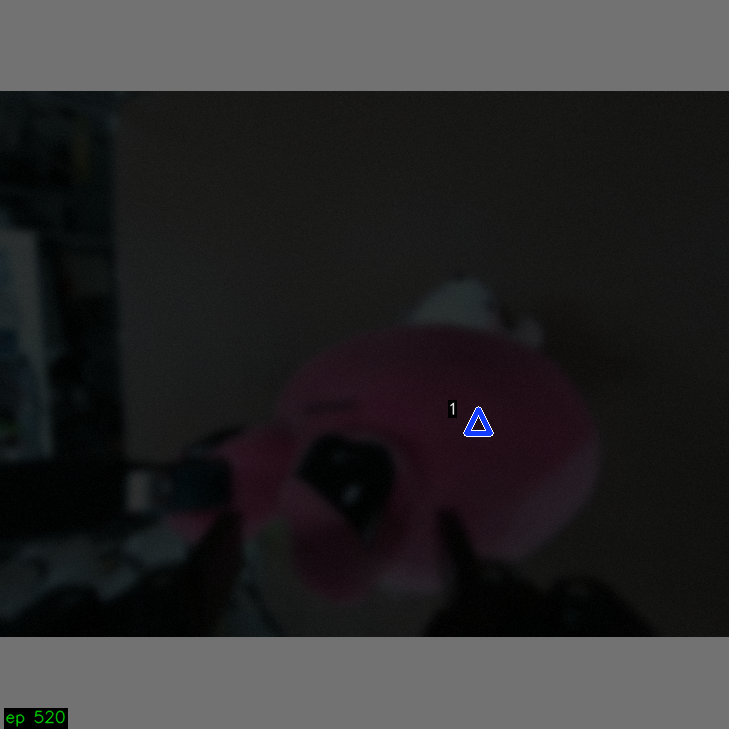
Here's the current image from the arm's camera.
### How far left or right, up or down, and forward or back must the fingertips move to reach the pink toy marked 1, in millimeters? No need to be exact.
Move 59mm right, 33mm up and 29mm forward.

